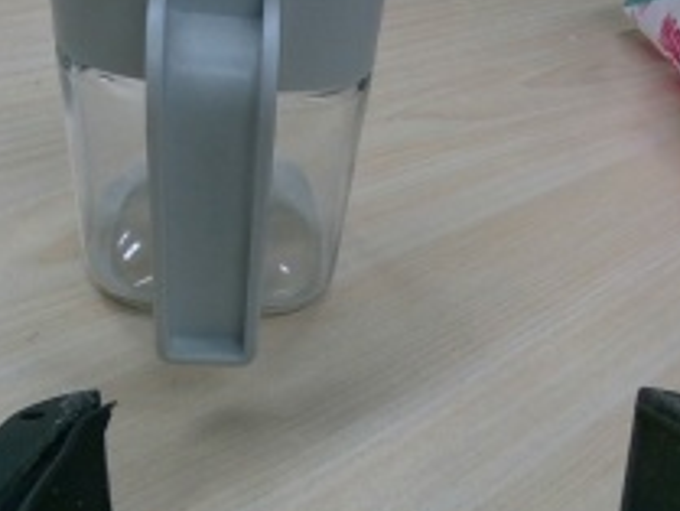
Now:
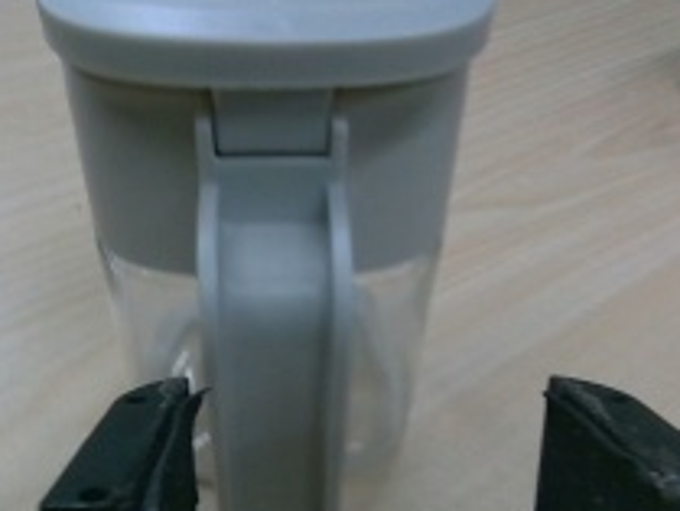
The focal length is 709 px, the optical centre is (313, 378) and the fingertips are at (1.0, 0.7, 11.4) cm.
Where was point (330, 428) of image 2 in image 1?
[255, 215]
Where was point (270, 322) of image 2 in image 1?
[207, 96]
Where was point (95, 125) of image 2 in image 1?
out of view
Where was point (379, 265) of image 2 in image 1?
[307, 87]
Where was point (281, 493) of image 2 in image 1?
[212, 283]
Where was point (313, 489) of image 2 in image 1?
[241, 281]
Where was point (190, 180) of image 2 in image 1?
out of view
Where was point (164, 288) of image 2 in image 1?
[120, 99]
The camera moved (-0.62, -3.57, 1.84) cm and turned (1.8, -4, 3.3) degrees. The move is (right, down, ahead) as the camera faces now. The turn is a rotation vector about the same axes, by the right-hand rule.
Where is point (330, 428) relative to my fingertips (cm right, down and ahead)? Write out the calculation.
Same point in image 1: (255, 215)
Lens distortion: small
Without the rotation = (255, 215) rotated by (-1.8, 4, -3.3) degrees = (296, 241)
Parallax in y = 241 - 428 = -187 px
Pixels from centre = 241 - 378 = -137 px
Depth = (focal length * move down - pixels from centre * move ahead) / parallax = (709 * (-3.57) - (-137) * 1.84) / (-187) = (-2531.13 - (-252.08)) / (-187) = -2279.05 / (-187) = 12.2 cm
Right of the camera = (x - centre x) * depth / focal length = (330 - 313) * 12.2 / 709 = 0.3 cm
Down from the camera = (y - centre y) * depth / focal length = (428 - 378) * 12.2 / 709 = 0.9 cm
Offset = (right, down, depth) - fingertips = (0.3, 0.9, 12.2) - (1.0, 0.7, 11.4) = (-0.7, 0.2, 0.8) cm
Between the fingers? maybe
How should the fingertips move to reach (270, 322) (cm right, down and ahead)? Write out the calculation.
Same point in image 1: (207, 96)
Lens distortion: small
Without the rotation = (207, 96) rotated by (-1.8, 4, -3.3) degrees = (243, 129)
Parallax in y = 129 - 322 = -193 px
Pixels from centre = 129 - 378 = -249 px
Depth = (focal length * move down - pixels from centre * move ahead) / parallax = (709 * (-3.57) - (-249) * 1.84) / (-193) = (-2531.13 - (-458.16)) / (-193) = -2072.97 / (-193) = 10.7 cm
Right of the camera = (x - centre x) * depth / focal length = (270 - 313) * 10.7 / 709 = -0.6 cm
Down from the camera = (y - centre y) * depth / focal length = (322 - 378) * 10.7 / 709 = -0.8 cm
Offset = (right, down, depth) - fingertips = (-0.6, -0.8, 10.7) - (1.0, 0.7, 11.4) = (-1.6, -1.5, -0.7) cm
Between the fingers? maybe
